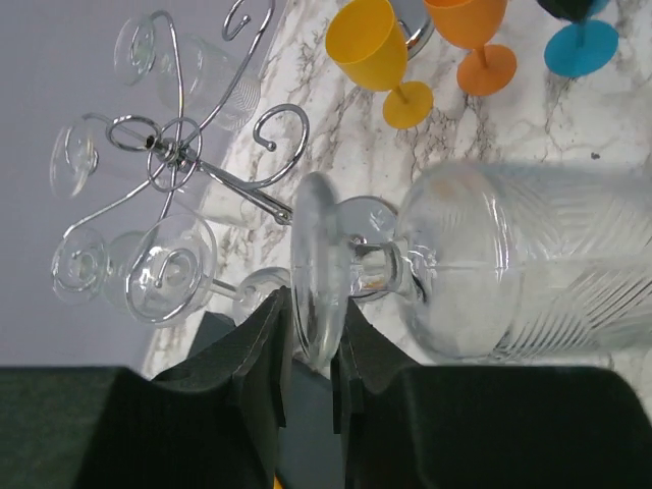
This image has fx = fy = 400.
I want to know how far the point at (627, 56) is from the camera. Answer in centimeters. Close to 44.9 cm.
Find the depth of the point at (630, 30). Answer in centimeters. Maybe 45.4 cm.
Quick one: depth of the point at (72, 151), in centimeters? It's 33.2 cm away.
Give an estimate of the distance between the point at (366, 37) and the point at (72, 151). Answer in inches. About 13.3 in apart.
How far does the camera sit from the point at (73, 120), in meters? It's about 0.540 m away.
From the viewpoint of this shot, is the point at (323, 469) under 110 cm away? Yep
